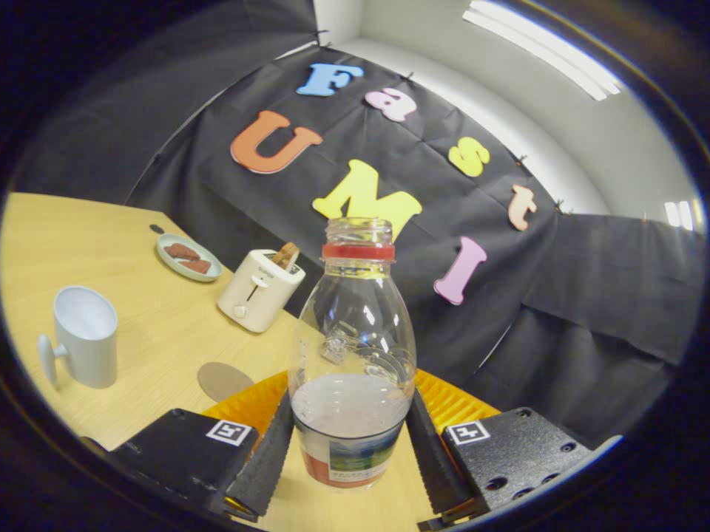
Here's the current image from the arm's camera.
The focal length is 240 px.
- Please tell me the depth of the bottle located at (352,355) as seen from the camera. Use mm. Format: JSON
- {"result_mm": 90}
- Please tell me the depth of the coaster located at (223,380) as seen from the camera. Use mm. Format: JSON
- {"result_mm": 241}
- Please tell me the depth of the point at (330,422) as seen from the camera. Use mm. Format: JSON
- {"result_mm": 84}
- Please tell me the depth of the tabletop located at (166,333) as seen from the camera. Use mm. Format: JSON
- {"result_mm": 245}
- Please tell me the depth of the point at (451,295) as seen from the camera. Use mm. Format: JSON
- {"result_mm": 885}
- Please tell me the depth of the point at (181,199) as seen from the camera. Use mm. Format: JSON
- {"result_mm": 694}
